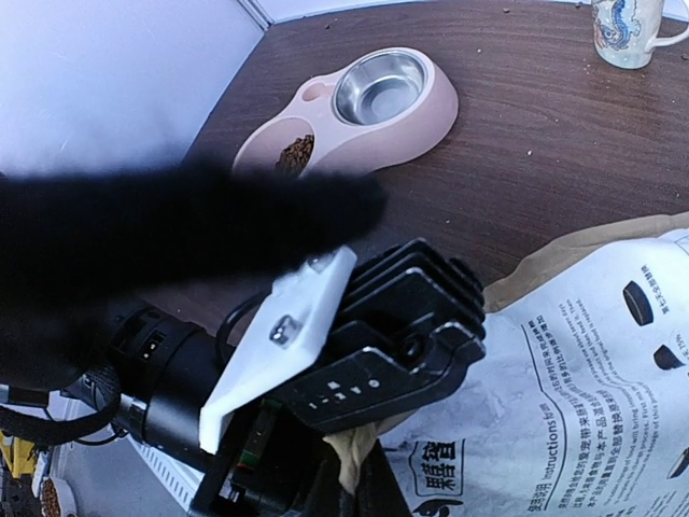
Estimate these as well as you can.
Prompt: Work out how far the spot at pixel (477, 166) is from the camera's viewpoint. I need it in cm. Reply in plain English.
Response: From where the picture was taken, the spot at pixel (477, 166) is about 35.2 cm away.

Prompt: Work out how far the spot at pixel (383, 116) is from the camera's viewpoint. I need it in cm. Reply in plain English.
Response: From where the picture was taken, the spot at pixel (383, 116) is about 42.1 cm away.

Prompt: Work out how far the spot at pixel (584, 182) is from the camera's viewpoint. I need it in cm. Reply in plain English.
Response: From where the picture was taken, the spot at pixel (584, 182) is about 29.4 cm away.

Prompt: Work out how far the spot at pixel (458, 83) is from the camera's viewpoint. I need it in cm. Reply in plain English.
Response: From where the picture was taken, the spot at pixel (458, 83) is about 40.1 cm away.

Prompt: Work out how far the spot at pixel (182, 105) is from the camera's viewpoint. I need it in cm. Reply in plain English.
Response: From where the picture was taken, the spot at pixel (182, 105) is about 65.0 cm away.

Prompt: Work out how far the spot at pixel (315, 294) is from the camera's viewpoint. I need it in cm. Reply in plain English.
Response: From where the picture was taken, the spot at pixel (315, 294) is about 8.1 cm away.

